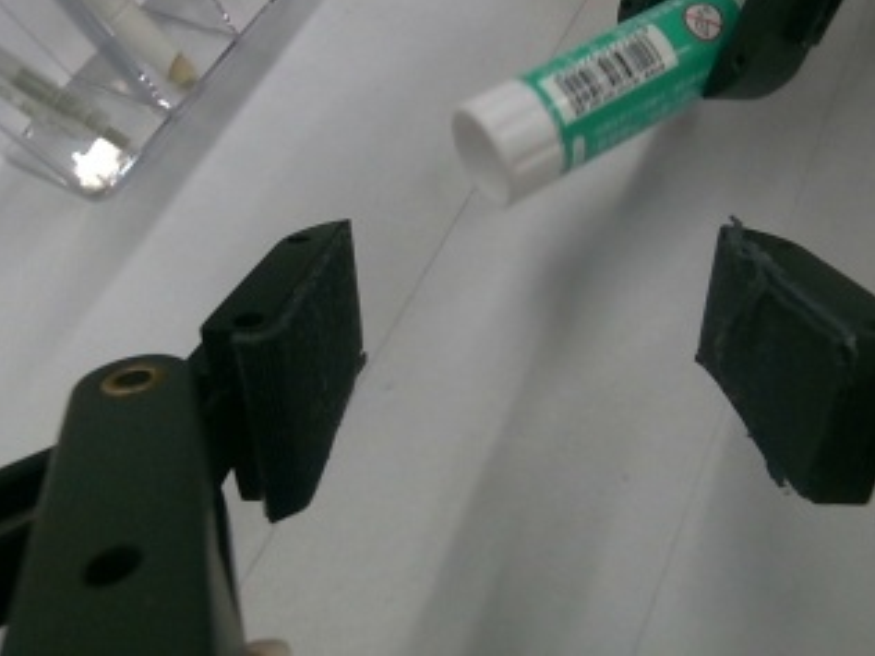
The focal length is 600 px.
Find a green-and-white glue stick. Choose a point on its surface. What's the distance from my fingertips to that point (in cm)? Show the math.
Where the fingertips would meet: pixel (519, 297), depth ≈ 10.8 cm
Green-and-white glue stick: pixel (535, 125), depth ≈ 12.5 cm
Ahead = object depth - fingertip depth = 12.5 - 10.8 = 1.7 cm
Right of the fingertips ≈ 0.4 cm
Down from the fingertips ≈ -3.7 cm
Distance = sqrt(ahead^2 + right^2 + down^2) = sqrt(1.7^2 + 0.4^2 + (-3.7)^2) = 4.1 cm
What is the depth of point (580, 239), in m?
0.18
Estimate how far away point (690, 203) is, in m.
0.18
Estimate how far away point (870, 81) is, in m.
0.19
